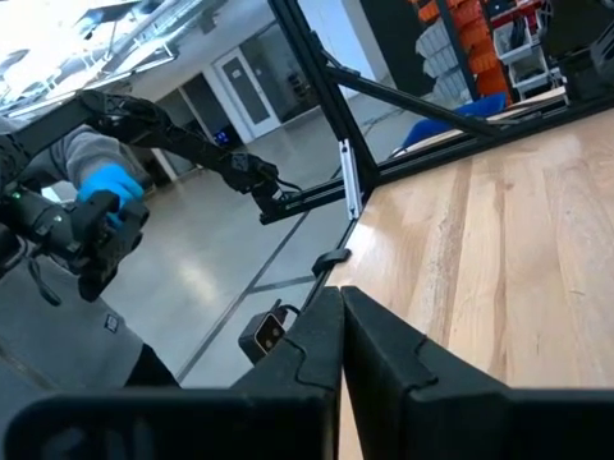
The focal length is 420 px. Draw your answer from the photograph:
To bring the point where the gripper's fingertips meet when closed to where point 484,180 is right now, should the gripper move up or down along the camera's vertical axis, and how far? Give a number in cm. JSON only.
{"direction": "up", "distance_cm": 8.9}

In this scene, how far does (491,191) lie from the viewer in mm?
558

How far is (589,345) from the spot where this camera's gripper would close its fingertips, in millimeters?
279

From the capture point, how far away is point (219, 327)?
249.9 cm

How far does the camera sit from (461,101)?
2.67 meters

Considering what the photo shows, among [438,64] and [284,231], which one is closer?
[438,64]

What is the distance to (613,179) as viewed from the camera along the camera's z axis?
0.45 m

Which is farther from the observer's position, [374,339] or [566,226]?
[566,226]

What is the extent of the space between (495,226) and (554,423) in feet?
1.61

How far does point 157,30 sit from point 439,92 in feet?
12.38

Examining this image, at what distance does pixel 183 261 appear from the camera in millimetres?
4047

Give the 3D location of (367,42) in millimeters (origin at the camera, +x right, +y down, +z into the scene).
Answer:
(693, -2145, 4750)

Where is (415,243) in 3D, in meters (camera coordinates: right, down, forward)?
(0.140, 0.018, 0.541)

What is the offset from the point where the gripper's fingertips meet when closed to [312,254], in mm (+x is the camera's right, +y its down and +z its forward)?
(29, 149, 2673)

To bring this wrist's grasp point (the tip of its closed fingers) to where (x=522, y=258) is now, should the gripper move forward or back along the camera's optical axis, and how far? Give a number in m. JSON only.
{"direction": "forward", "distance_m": 0.305}

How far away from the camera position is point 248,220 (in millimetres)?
4172

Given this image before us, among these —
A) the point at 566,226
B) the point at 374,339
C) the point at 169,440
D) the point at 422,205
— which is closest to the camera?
the point at 169,440

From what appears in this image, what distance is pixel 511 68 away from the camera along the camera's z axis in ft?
7.00

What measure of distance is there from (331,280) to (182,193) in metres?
5.35

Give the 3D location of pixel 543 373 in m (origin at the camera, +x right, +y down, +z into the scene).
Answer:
(0.169, 0.103, 0.297)

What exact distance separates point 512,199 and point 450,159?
21.4 cm

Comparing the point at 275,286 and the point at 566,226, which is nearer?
the point at 566,226

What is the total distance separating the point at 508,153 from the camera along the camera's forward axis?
2.060ft

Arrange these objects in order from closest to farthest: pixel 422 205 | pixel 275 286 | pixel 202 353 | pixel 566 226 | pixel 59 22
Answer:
pixel 566 226
pixel 422 205
pixel 202 353
pixel 275 286
pixel 59 22

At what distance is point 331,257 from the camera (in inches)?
24.04

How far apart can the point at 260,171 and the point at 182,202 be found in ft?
15.95

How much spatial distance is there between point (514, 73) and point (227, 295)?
2.17m
